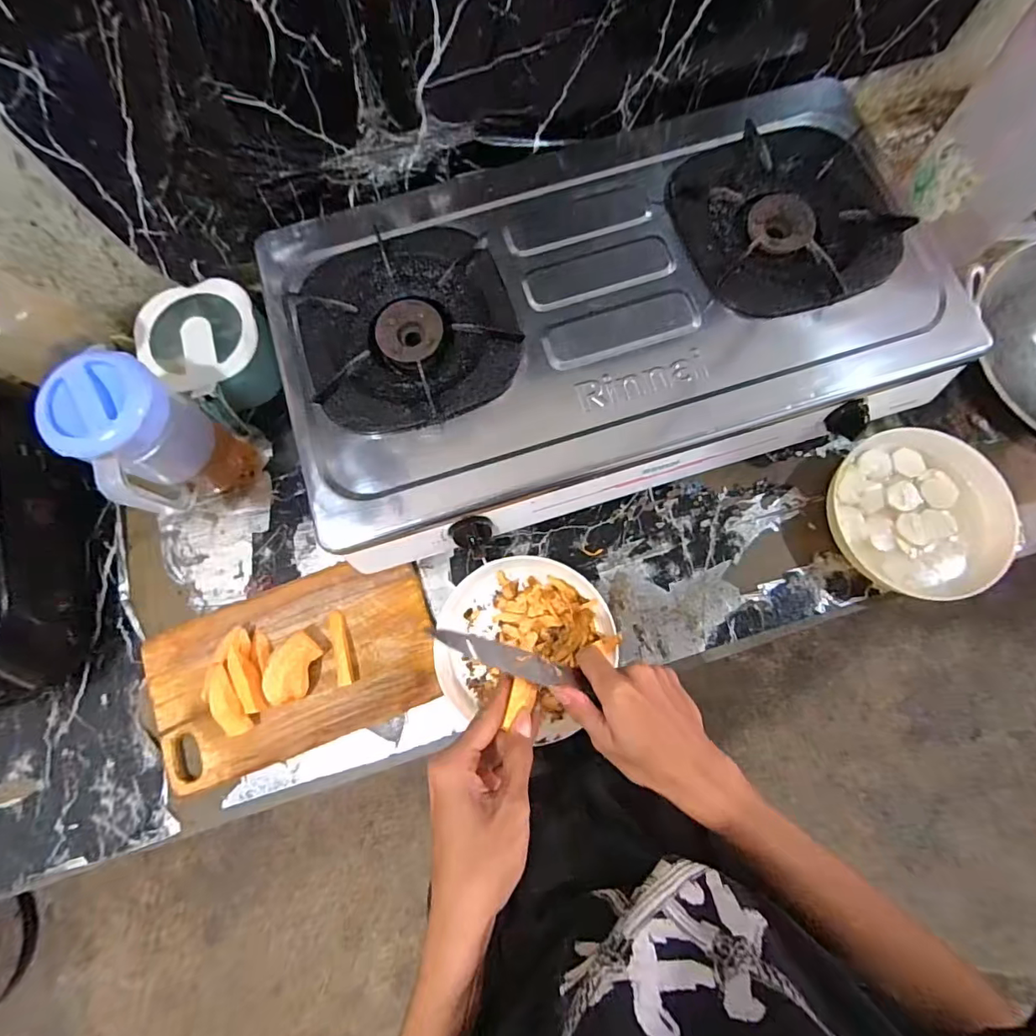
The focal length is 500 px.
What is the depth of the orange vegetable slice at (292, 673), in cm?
53.3
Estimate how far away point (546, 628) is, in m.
0.524
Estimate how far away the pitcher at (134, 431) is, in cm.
52.9
